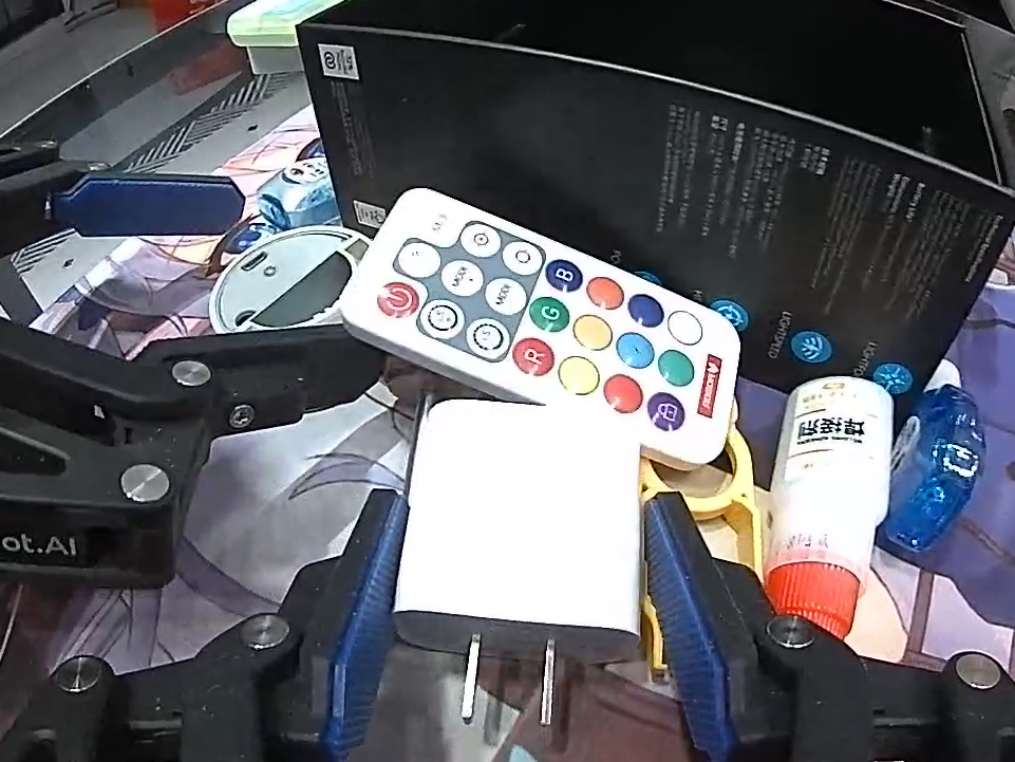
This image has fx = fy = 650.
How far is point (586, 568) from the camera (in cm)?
10.3
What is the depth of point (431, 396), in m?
0.151
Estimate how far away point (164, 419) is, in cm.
9.2
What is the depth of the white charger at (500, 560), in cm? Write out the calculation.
Physical span: about 4.0 cm
Edge pixels: (401, 554), (640, 570)
Span in pixels = sqrt((640 - 401)^2 + (570 - 554)^2) = 240 px
Depth = focal length * physical span / span in pixels = 650 * 4.0 / 240 = 10.8 cm
